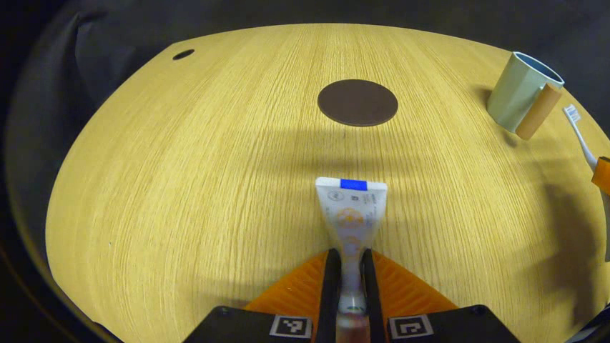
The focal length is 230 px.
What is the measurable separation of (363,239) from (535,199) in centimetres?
18.8

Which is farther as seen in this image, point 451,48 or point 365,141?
point 451,48

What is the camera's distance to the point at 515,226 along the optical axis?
12.8 centimetres

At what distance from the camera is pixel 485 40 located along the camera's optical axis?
37.7 centimetres

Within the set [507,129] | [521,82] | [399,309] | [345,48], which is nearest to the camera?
[399,309]

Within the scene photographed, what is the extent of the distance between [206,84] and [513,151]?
42.6 cm

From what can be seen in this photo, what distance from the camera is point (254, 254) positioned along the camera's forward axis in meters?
0.151

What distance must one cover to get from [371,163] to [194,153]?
17.4cm

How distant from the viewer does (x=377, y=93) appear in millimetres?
245

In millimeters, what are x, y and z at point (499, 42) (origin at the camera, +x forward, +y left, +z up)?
(364, -524, 418)

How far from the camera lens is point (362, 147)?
19.8 cm

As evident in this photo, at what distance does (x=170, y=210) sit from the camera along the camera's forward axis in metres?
0.179

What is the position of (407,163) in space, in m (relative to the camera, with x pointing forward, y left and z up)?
(0.183, -0.088, 0.007)

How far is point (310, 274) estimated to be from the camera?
11.3 cm

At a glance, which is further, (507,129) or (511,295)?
(507,129)

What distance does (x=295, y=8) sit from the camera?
405 millimetres

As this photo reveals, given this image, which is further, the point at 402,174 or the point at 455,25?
the point at 455,25

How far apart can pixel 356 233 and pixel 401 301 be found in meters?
0.060

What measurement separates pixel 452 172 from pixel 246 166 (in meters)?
0.183

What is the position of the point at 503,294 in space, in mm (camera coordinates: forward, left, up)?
(98, -140, -113)

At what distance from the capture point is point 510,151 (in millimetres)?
176

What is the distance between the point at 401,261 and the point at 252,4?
604mm

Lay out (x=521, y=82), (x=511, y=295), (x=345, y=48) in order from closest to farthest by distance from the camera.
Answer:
(x=511, y=295) → (x=521, y=82) → (x=345, y=48)
